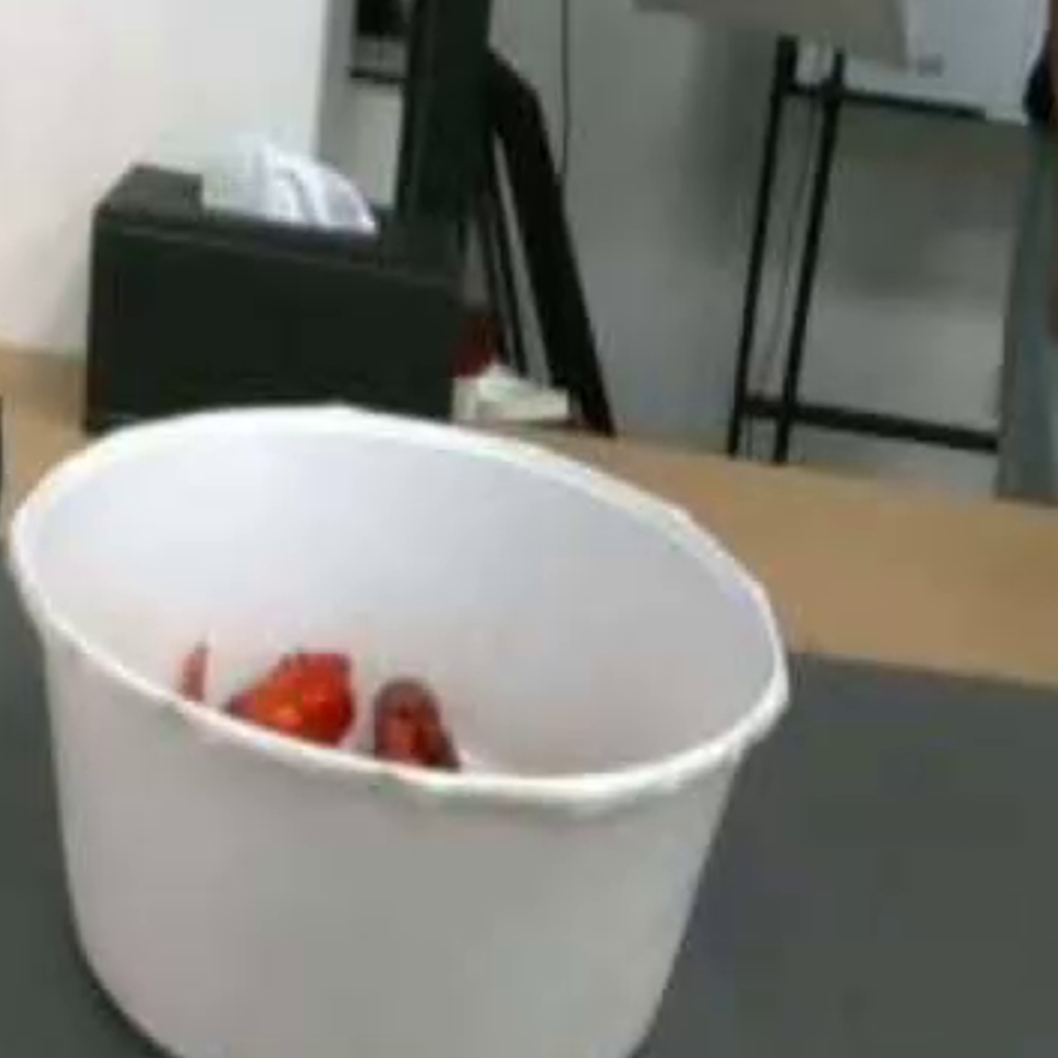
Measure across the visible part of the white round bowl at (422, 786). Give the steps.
Physical size ≈ 19.5 cm
Edges: (26, 619), (697, 903)
Size in pixels = √((697 − 26)² + (903 − 619)²) = 729 px
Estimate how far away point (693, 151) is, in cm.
299.6
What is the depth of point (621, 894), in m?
0.385
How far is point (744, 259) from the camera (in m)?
3.044
